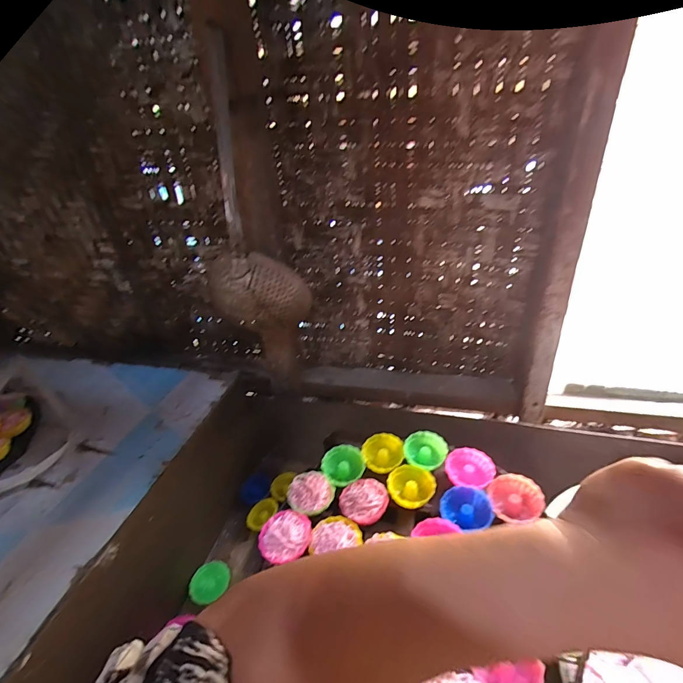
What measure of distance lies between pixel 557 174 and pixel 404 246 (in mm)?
279

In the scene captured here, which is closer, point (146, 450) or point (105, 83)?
point (146, 450)

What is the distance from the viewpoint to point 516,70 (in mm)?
544

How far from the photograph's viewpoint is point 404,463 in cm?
52.9

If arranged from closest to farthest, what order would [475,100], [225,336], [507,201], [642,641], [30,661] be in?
[642,641], [30,661], [475,100], [507,201], [225,336]

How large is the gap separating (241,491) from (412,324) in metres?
0.502

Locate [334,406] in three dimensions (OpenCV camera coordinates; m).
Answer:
(-0.019, 0.167, 0.927)

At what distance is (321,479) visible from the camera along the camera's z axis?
49.6 cm

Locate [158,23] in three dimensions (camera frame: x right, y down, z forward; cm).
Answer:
(-30.6, -53.3, 60.0)

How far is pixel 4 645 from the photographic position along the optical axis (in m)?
0.346

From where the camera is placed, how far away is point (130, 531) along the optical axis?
456mm

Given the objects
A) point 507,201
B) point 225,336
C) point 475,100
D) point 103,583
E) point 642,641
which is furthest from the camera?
point 225,336

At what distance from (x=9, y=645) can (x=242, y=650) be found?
34.5 centimetres

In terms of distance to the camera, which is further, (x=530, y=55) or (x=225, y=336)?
(x=225, y=336)

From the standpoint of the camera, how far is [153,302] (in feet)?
2.895

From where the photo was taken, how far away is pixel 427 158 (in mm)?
633

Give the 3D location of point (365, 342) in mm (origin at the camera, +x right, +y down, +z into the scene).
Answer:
(57, 4, 868)

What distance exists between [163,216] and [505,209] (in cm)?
67.9

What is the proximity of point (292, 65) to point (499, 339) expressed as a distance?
0.642m

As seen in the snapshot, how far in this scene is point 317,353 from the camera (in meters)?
0.925

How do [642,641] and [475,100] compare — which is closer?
[642,641]

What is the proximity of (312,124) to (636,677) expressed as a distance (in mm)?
920

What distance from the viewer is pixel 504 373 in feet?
2.605
